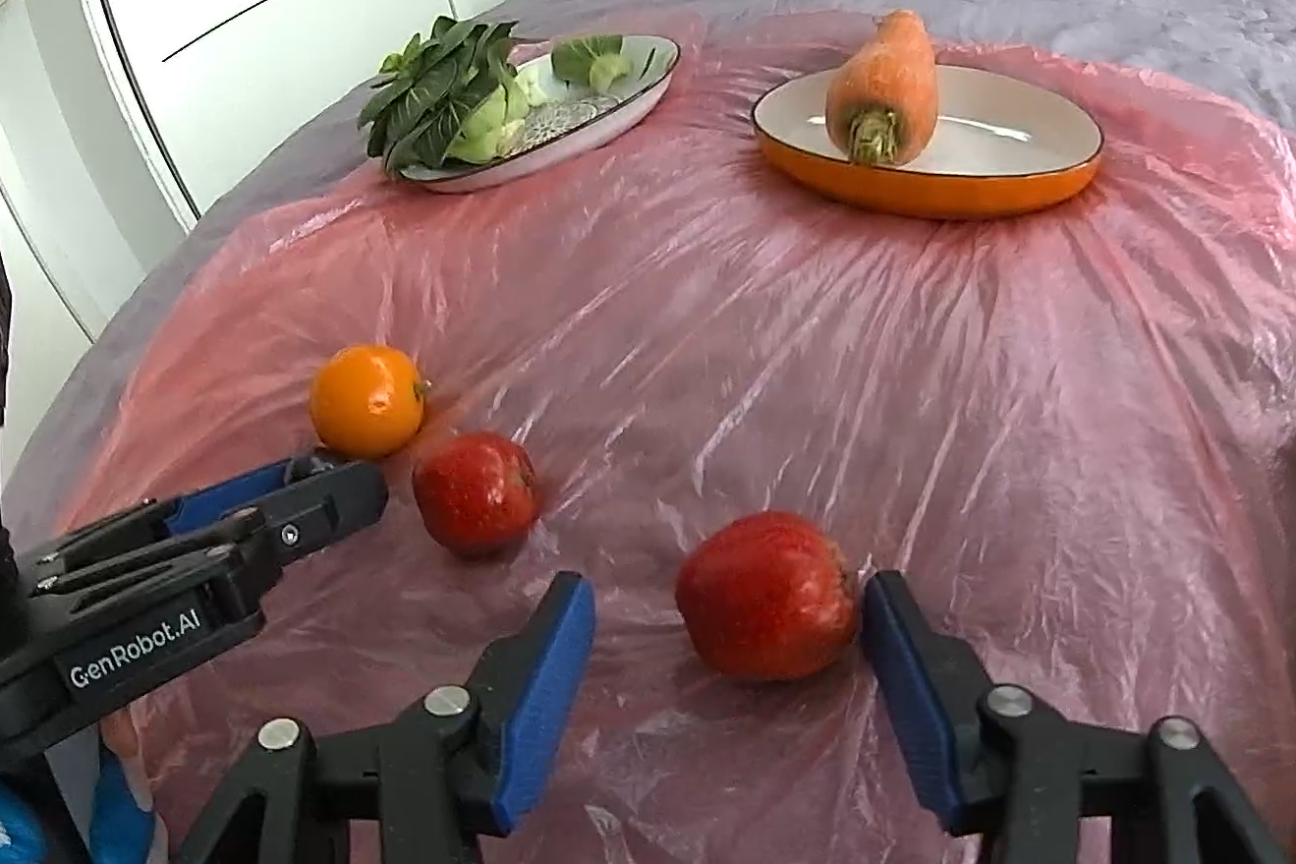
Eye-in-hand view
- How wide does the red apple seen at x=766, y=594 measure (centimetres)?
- 3 cm
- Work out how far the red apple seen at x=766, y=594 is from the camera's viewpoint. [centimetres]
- 10 cm
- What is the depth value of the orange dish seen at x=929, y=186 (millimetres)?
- 199 mm
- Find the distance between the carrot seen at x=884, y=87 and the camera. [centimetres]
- 21 cm
